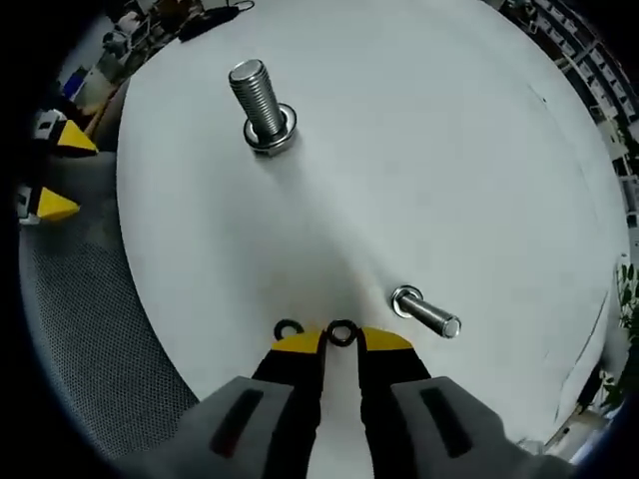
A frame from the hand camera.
the slim stud at pixel [427, 311] depth: 8 cm
camera depth of the white table at pixel [469, 160]: 14 cm
estimated depth of the point at [185, 247]: 13 cm
the small dark washer at pixel [341, 333]–the thicker stud at pixel [261, 105] distance: 14 cm
farther target (the small dark washer at pixel [341, 333], the thicker stud at pixel [261, 105]): The small dark washer
more distant: the point at [361, 81] or the point at [335, 343]: The point at [361, 81]
